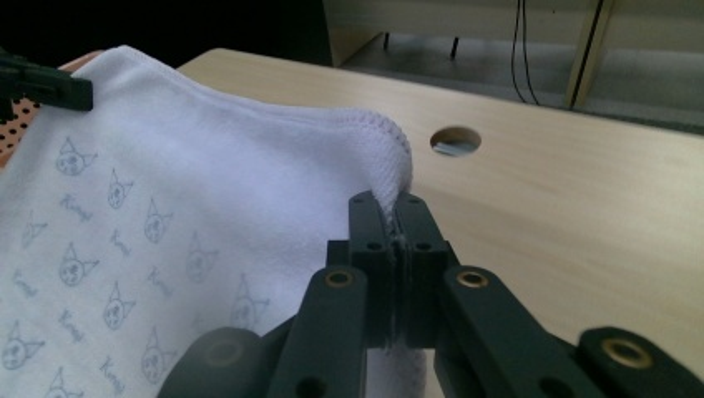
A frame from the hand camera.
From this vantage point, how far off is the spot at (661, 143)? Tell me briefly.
Its depth is about 30.7 cm.
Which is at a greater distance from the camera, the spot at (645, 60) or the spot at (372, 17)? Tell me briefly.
It's the spot at (372, 17).
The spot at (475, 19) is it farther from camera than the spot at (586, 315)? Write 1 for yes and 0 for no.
1
